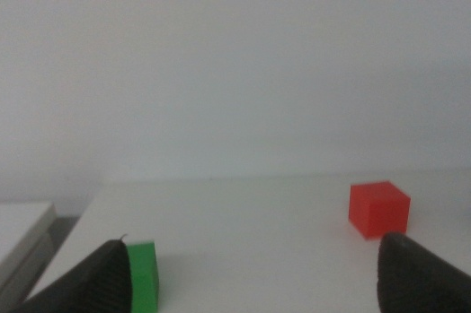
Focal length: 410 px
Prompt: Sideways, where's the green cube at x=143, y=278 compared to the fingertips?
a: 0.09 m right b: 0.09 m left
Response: b

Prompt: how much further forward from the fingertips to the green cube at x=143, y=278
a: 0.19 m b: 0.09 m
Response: a

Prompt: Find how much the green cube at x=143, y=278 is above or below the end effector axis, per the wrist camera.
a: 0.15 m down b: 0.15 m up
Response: a

